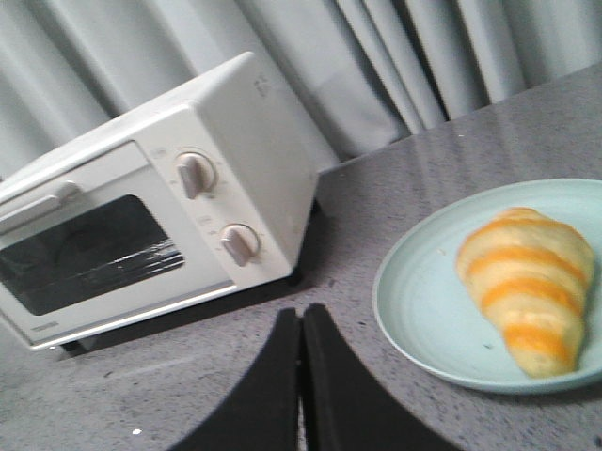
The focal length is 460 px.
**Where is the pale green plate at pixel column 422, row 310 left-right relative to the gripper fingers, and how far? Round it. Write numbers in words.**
Right nine centimetres

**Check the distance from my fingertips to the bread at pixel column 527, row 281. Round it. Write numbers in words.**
Twenty centimetres

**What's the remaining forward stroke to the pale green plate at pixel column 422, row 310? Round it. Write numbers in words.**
Twenty centimetres

